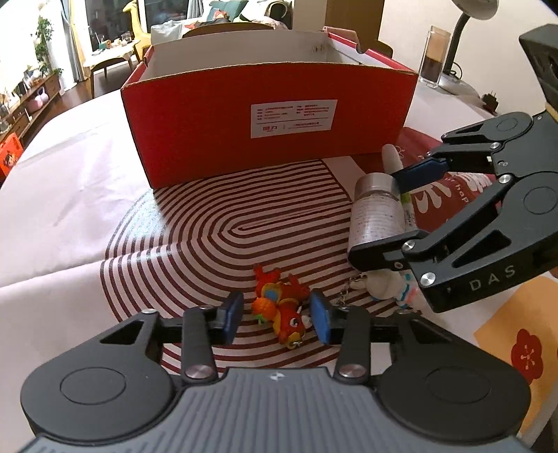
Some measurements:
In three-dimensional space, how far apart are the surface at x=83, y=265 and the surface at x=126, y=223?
5.4 centimetres.
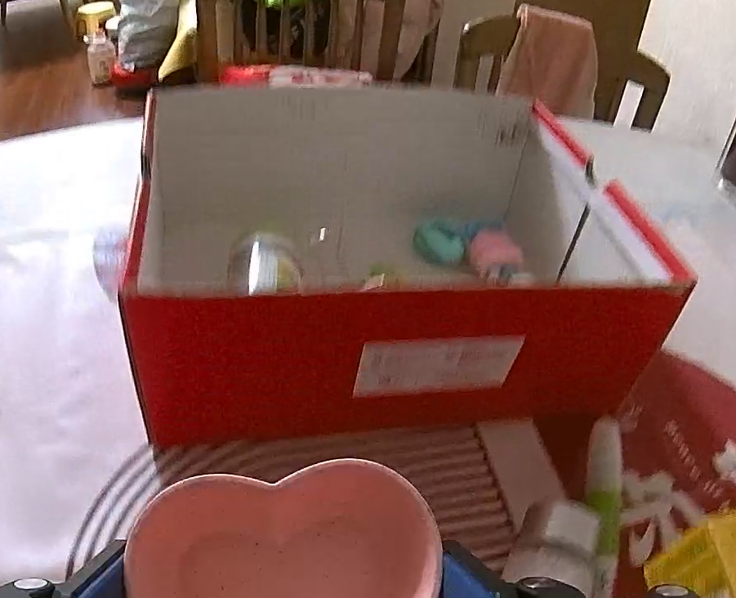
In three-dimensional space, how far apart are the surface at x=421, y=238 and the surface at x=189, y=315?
23.8 centimetres.
